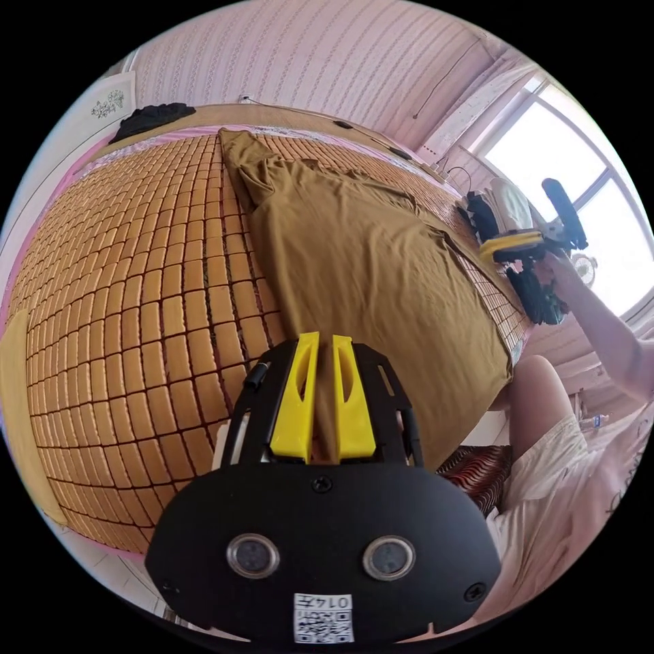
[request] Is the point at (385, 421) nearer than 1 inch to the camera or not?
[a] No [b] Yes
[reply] [a]
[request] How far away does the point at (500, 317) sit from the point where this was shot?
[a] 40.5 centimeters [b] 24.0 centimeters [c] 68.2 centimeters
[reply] [a]
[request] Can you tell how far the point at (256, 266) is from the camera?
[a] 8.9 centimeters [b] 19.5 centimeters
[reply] [b]
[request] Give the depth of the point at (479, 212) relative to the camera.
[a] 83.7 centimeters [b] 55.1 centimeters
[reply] [b]
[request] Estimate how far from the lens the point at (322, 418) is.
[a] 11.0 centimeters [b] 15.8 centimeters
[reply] [b]
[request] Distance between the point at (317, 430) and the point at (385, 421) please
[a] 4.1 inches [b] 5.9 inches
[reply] [a]
